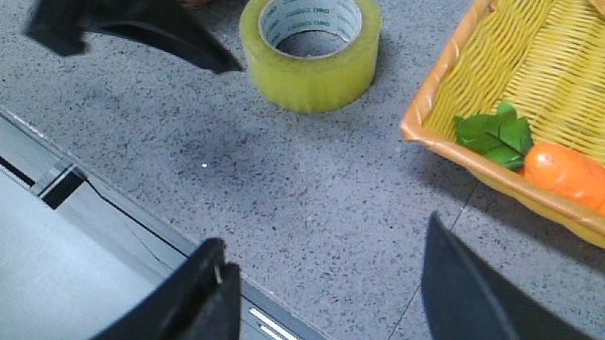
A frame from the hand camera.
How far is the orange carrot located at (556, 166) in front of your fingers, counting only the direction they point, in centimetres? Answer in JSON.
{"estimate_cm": 18.6}

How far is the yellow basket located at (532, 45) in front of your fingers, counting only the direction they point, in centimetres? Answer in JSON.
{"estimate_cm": 32.0}

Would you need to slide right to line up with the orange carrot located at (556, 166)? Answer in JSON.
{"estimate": true}

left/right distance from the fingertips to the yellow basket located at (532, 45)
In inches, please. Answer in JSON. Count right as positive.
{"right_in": 6.9}

